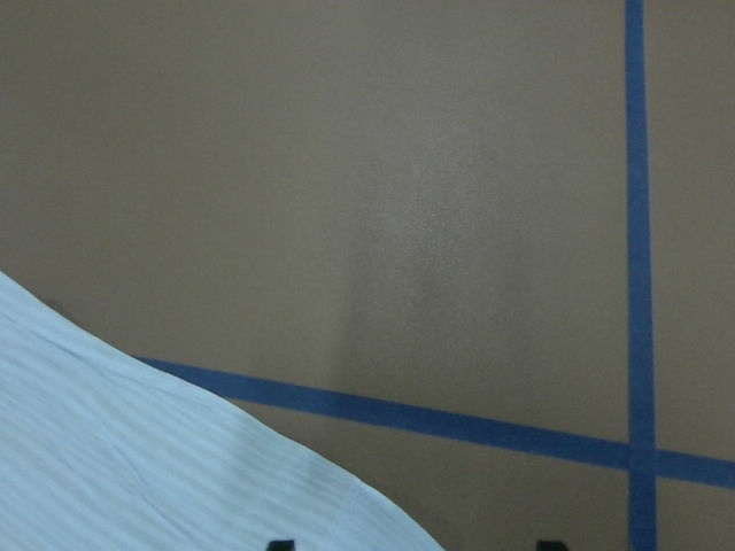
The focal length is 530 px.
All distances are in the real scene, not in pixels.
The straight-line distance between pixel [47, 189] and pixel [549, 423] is twenty-five centimetres.
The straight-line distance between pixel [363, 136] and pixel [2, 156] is eighteen centimetres.
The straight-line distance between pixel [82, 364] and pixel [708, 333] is twenty-six centimetres.
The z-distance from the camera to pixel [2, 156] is twenty-six centimetres.
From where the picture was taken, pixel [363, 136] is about twenty-six centimetres away.
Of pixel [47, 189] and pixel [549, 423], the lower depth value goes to pixel [549, 423].
